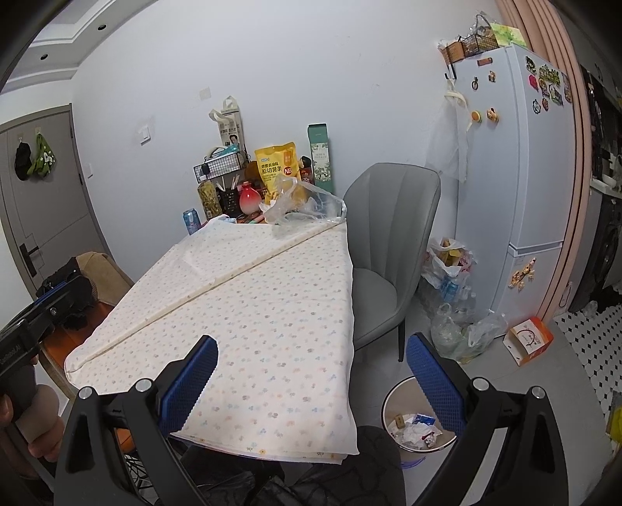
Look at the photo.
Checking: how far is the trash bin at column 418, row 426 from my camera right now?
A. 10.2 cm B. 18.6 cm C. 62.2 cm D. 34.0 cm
C
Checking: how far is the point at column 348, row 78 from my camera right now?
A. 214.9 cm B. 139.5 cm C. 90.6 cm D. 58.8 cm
C
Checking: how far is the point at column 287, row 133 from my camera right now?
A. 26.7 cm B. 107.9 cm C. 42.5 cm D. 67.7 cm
B
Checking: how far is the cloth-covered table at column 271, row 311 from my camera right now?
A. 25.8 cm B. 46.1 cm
B
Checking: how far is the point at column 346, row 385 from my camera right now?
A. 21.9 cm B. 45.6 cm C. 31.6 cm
C
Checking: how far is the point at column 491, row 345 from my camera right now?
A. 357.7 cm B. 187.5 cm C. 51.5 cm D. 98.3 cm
D
